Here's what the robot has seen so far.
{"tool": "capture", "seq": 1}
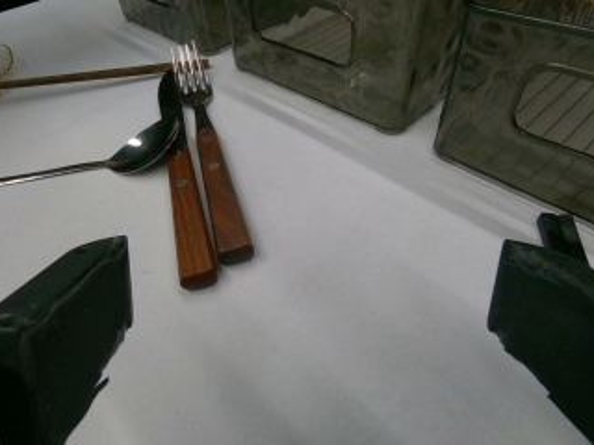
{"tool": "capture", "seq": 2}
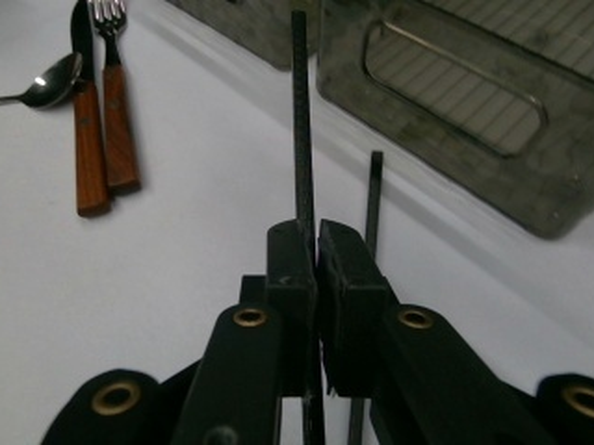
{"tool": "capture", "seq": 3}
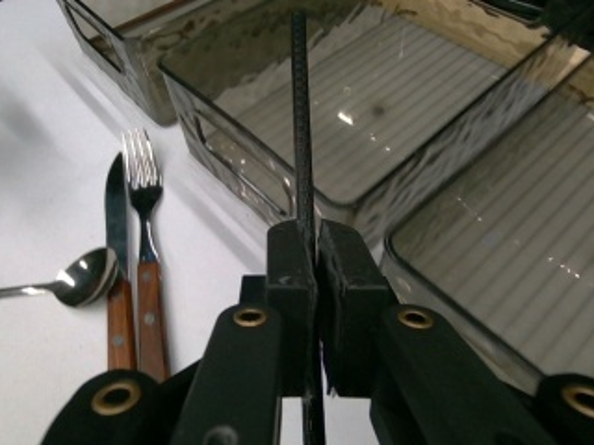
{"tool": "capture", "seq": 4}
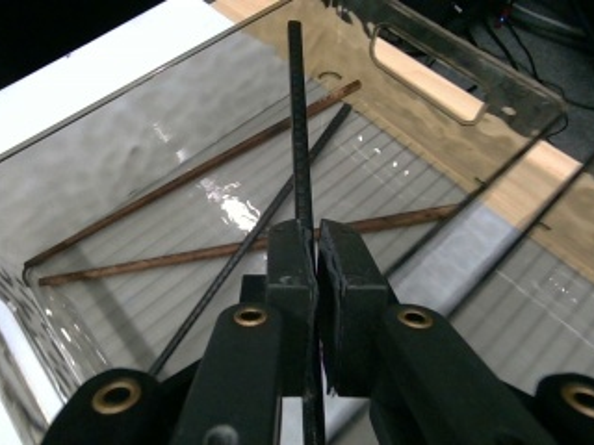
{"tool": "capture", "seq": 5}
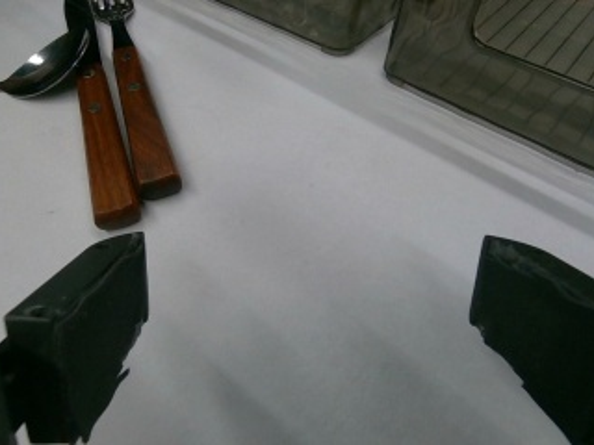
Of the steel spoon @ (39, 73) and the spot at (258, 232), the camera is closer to the spot at (258, 232).
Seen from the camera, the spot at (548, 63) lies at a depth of 21.1 centimeters.
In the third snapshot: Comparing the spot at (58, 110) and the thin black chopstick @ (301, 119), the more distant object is the spot at (58, 110).
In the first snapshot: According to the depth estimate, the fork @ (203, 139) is 23.0 centimeters from the camera.
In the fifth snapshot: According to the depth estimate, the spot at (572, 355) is 6.7 centimeters from the camera.
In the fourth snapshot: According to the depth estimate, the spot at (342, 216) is 25.1 centimeters from the camera.
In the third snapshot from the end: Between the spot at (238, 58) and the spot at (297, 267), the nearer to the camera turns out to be the spot at (297, 267).
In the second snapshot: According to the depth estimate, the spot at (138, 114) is 23.8 centimeters from the camera.
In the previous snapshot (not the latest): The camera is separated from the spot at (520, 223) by 25.3 centimeters.
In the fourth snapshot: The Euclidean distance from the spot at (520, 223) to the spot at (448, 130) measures 7.1 centimeters.
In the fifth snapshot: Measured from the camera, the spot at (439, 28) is 16.9 centimeters away.
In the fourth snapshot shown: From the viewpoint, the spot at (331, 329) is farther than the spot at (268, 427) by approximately 3.0 centimeters.
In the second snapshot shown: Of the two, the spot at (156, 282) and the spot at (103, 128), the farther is the spot at (103, 128).
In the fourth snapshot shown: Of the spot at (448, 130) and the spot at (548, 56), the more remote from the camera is the spot at (548, 56).
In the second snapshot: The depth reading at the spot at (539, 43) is 25.7 centimeters.
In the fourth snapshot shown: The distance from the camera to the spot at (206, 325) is 21.5 centimeters.
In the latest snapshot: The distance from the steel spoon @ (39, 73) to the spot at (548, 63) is 24.9 centimeters.
